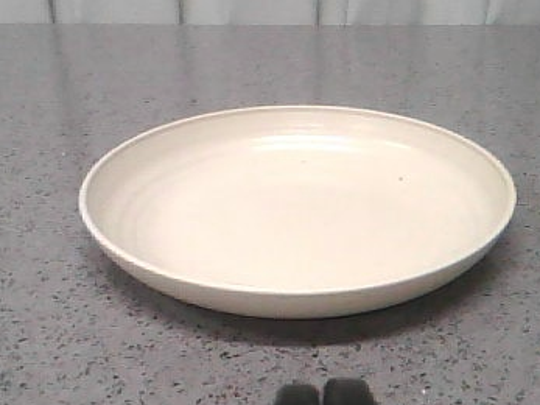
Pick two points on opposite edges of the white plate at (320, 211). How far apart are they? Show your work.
Physical span ≈ 18.2 cm
Edge pixels: (81, 211), (512, 211)
Span in pixels = 512 - 81 = 431 px
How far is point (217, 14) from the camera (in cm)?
74.0
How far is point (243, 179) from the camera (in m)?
0.405
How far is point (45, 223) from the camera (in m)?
0.380
